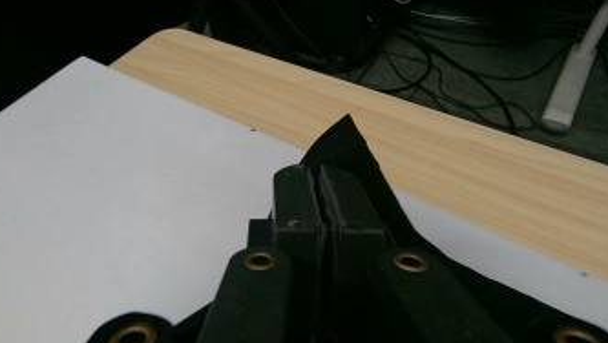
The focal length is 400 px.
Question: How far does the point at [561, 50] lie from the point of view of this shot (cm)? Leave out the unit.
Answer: 132

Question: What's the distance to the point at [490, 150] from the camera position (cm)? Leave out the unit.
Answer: 28

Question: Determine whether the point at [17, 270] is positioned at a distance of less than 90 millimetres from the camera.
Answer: nope

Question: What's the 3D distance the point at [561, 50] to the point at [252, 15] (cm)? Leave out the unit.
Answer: 99

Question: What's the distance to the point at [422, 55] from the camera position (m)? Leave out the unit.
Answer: 1.40

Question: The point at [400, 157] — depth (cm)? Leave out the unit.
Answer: 28

